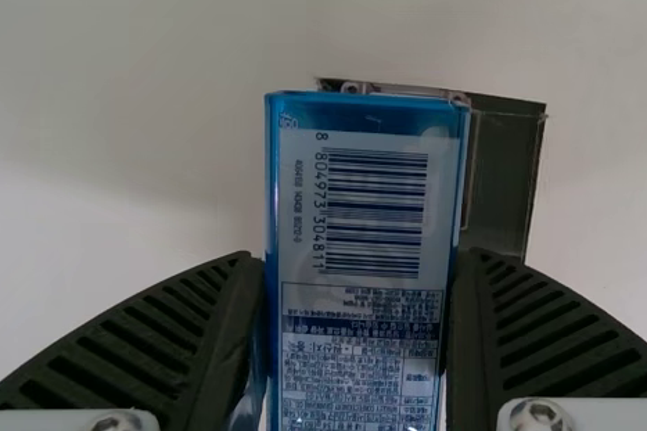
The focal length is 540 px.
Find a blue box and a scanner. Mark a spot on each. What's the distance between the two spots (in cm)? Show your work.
Blue box: at (366, 276), depth ≈ 11.3 cm
Scanner: at (503, 178), depth ≈ 16.7 cm
Gap across the image ≈ 4.6 cm
Depth gap = 16.7 - 11.3 = 5.4 cm
Straight-line distance = sqrt(gap across the image^2 + depth gap^2) = sqrt(4.6^2 + 5.4^2) = 7.1 cm
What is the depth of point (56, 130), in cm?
15.1
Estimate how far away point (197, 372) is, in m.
0.084
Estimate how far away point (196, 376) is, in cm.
8.3
